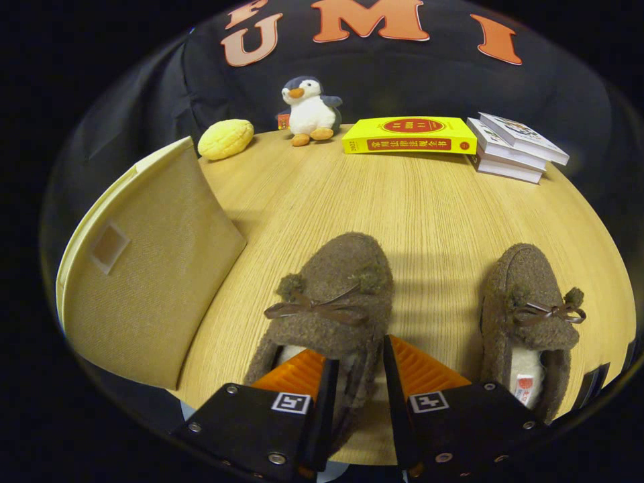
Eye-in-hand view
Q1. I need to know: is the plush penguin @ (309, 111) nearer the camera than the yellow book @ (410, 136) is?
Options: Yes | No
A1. No

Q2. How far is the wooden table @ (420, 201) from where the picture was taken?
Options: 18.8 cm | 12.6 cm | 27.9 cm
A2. 27.9 cm

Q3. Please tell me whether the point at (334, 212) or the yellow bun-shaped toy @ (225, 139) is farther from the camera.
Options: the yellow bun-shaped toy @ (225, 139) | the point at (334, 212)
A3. the yellow bun-shaped toy @ (225, 139)

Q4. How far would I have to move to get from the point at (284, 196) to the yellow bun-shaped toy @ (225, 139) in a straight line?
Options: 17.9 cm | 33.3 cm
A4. 33.3 cm

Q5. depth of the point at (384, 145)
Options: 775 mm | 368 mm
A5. 368 mm

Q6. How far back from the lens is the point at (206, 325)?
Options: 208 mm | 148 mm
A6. 208 mm

